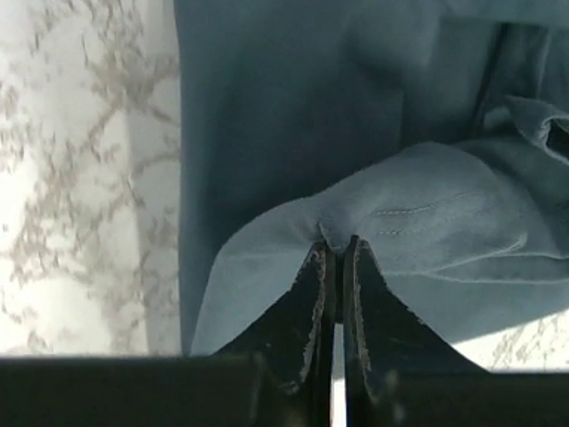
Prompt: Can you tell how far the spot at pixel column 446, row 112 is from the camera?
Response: about 243 millimetres

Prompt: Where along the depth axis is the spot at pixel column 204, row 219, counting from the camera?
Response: about 225 millimetres

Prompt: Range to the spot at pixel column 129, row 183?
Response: about 219 millimetres

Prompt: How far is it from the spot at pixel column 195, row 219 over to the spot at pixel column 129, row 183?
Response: about 27 millimetres

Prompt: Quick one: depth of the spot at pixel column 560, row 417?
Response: about 32 millimetres

